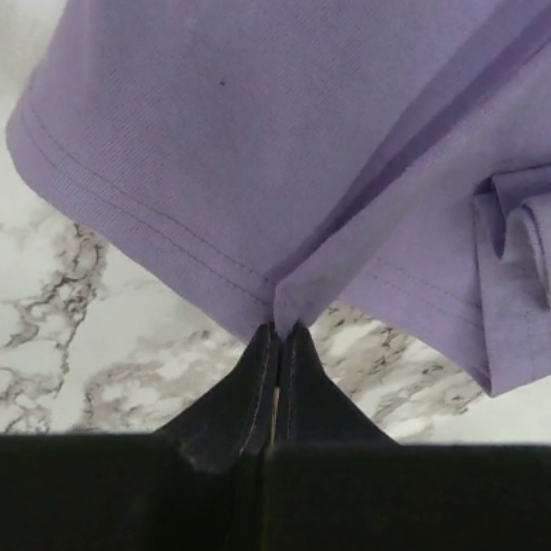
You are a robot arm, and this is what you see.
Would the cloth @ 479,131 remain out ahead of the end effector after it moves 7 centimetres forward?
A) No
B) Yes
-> A
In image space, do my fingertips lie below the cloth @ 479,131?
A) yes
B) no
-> A
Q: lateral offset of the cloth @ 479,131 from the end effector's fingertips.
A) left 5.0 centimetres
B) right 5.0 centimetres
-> B
